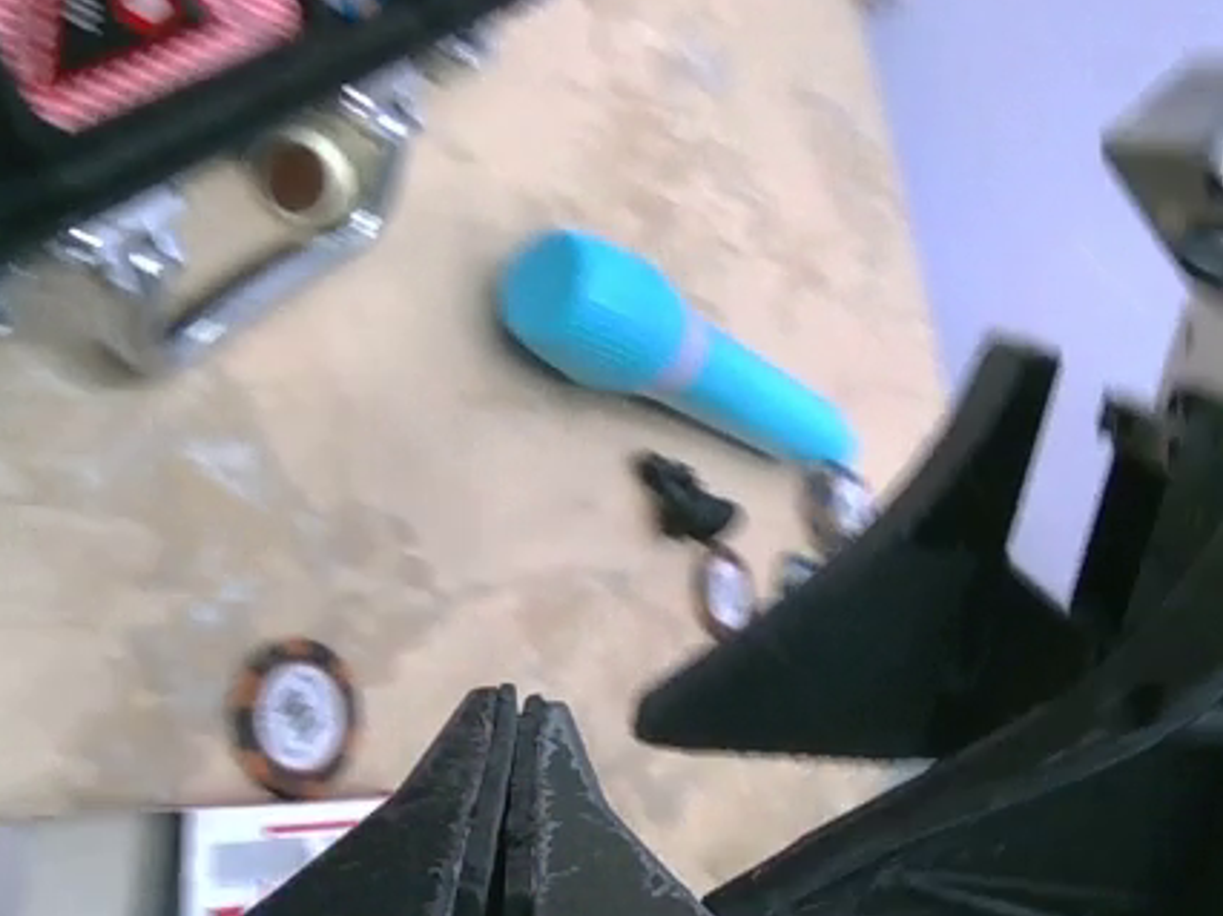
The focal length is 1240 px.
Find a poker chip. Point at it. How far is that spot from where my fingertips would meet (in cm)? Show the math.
Where the fingertips would meet: at (518, 719), depth ≈ 14.8 cm
Poker chip: at (291, 707), depth ≈ 30.8 cm
Forward = object depth - fingertip depth = 30.8 - 14.8 = 16.0 cm
Right of the fingertips ≈ -6.5 cm
Down from the fingertips ≈ 2.3 cm
Total distance = √(forward² + right² + down²) = √(16.0² + (-6.5)² + 2.3²) = 17.4 cm
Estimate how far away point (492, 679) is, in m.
0.38
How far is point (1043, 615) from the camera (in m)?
0.26
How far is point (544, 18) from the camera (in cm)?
43.9
